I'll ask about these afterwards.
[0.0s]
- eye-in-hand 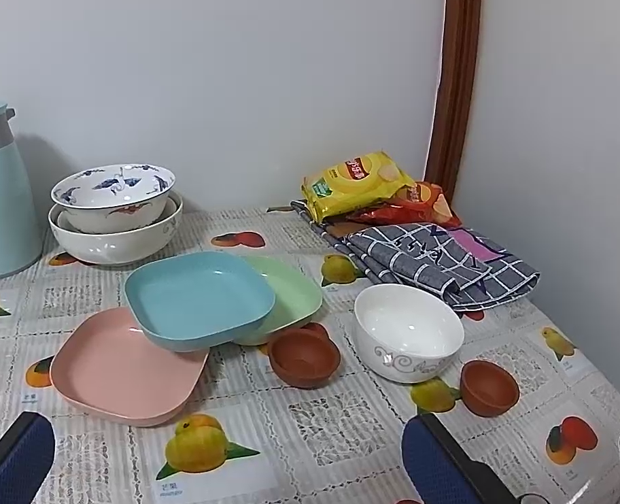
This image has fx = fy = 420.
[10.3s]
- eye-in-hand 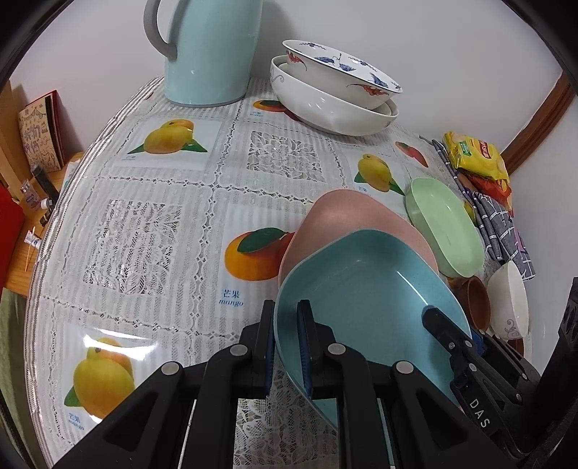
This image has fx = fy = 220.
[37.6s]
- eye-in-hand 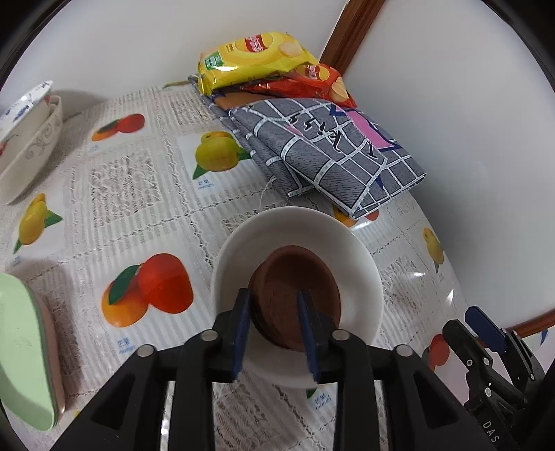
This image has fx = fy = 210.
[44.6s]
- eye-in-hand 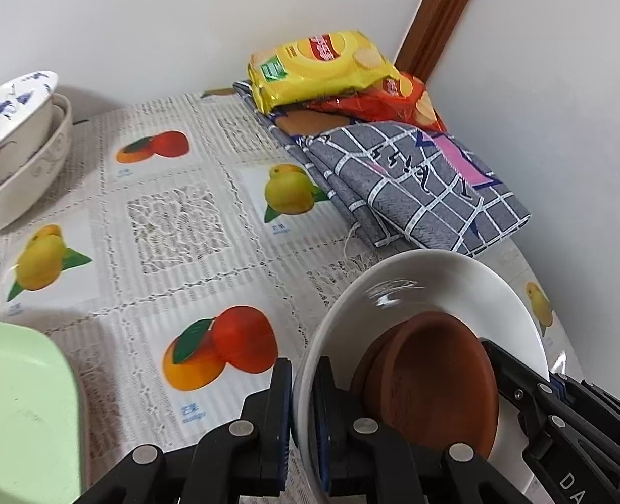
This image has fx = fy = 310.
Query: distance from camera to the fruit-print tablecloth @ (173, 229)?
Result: about 251 millimetres
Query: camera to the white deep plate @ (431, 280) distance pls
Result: about 127 millimetres
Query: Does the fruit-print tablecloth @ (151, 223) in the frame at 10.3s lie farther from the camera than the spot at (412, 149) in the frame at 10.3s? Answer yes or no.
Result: no
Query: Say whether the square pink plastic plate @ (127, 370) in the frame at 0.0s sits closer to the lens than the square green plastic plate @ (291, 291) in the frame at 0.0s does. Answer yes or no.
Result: yes
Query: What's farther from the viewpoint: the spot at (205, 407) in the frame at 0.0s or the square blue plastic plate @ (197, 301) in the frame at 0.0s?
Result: the square blue plastic plate @ (197, 301) in the frame at 0.0s
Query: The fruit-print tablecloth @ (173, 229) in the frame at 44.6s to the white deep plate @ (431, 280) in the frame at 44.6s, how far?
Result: about 212 millimetres
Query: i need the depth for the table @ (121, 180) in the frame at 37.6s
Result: about 179 millimetres
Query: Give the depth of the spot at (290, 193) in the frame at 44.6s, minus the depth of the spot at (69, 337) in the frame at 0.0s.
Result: -52 millimetres
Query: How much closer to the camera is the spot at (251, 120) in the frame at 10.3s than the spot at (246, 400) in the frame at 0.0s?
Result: 126 millimetres
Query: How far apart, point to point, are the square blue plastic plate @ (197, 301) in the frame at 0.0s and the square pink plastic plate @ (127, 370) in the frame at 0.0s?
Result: about 103 millimetres
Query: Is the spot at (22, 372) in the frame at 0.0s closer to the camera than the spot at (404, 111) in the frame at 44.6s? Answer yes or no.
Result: yes
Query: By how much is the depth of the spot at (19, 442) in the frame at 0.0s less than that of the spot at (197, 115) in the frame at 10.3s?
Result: 151 millimetres
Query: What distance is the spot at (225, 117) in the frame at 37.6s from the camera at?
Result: about 255 millimetres
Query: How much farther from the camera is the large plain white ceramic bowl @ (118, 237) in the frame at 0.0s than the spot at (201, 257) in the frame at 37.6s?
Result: 300 millimetres
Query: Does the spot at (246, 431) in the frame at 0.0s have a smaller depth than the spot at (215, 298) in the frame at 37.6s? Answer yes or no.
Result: no
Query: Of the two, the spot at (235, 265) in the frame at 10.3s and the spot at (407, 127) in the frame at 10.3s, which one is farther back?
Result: the spot at (407, 127) in the frame at 10.3s
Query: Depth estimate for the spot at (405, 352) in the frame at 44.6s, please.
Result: about 108 millimetres
